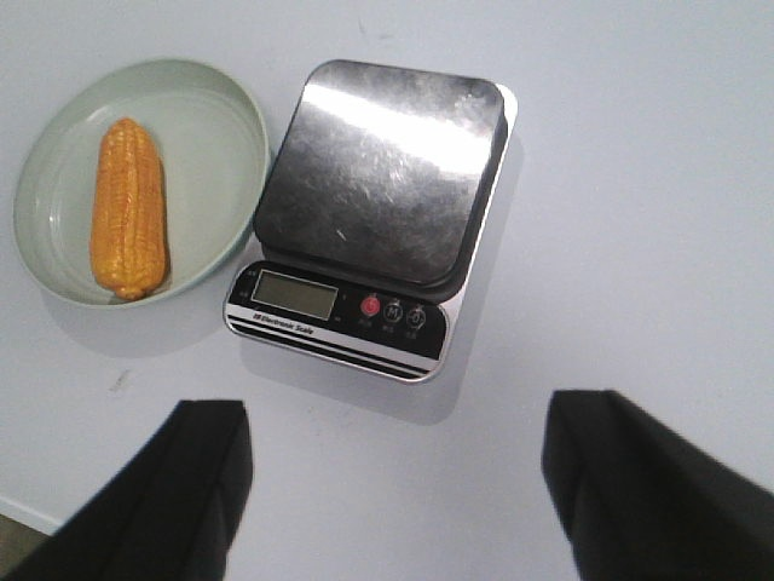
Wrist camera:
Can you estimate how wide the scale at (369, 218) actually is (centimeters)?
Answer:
14.1 centimeters
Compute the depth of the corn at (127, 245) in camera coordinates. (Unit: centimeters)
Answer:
38.5 centimeters
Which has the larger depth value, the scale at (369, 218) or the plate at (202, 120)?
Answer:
the plate
